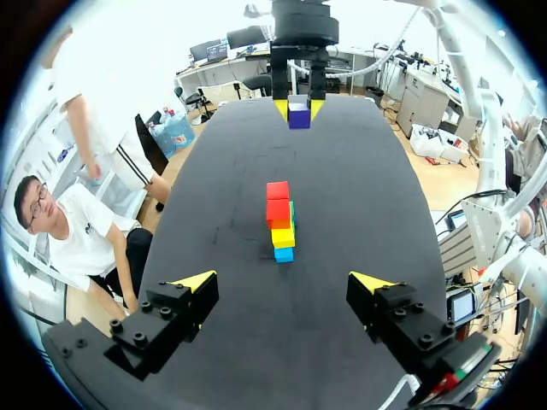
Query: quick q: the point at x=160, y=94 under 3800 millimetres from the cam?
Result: Yes
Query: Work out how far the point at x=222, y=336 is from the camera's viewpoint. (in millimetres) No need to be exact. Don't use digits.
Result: Two hundred forty-seven millimetres
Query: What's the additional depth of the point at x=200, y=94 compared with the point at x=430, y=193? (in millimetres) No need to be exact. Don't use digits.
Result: One hundred eighty-nine millimetres
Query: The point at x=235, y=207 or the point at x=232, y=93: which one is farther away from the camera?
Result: The point at x=232, y=93
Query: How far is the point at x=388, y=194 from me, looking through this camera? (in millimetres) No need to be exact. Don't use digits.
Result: Three hundred sixty-eight millimetres
